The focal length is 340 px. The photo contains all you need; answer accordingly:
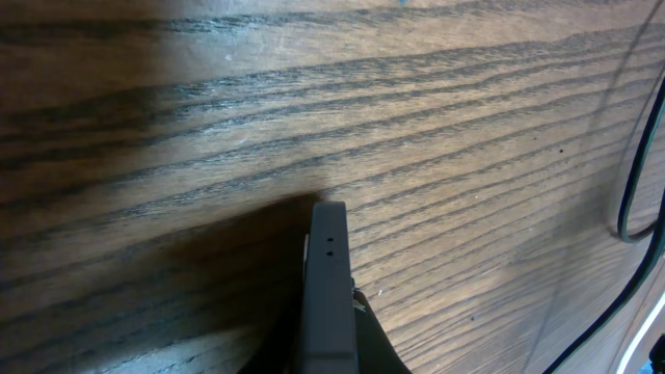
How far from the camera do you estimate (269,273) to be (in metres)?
0.088

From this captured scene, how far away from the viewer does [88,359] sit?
0.233 feet

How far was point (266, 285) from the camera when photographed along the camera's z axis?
8.9 centimetres

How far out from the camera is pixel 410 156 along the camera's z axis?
0.328 feet

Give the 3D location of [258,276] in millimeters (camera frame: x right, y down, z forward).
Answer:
(-19, 23, 86)

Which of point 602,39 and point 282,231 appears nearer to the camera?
point 282,231

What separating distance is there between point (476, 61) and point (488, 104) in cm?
1.7

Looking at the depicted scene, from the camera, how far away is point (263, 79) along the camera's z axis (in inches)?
2.73

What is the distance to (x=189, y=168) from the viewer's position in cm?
6.8

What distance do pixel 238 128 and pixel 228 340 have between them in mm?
56

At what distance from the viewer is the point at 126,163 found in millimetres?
62

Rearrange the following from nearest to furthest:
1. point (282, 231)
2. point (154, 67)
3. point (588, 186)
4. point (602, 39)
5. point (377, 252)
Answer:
point (154, 67), point (282, 231), point (377, 252), point (602, 39), point (588, 186)

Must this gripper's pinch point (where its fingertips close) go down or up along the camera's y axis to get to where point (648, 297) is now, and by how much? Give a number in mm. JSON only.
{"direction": "down", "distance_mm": 95}

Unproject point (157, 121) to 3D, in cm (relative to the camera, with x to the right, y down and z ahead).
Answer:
(-3.2, -1.2, 6.2)

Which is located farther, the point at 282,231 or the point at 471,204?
the point at 471,204

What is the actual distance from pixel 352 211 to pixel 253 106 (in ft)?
0.135

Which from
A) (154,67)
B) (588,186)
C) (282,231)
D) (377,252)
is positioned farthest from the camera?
(588,186)

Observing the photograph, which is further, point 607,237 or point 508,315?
point 607,237

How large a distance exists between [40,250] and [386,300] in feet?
0.319

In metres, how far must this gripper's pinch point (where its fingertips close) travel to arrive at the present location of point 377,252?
0.024

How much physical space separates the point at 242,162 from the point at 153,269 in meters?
0.030

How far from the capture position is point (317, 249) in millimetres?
71

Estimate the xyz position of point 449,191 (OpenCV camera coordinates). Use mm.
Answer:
(40, 1, 116)

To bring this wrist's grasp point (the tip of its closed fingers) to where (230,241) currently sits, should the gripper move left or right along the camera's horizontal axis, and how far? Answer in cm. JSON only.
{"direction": "left", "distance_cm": 2.3}

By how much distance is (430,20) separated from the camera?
86 millimetres

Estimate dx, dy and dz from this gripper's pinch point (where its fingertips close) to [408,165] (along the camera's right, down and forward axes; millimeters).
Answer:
(24, -40, 6)

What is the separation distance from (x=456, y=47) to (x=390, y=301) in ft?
0.282
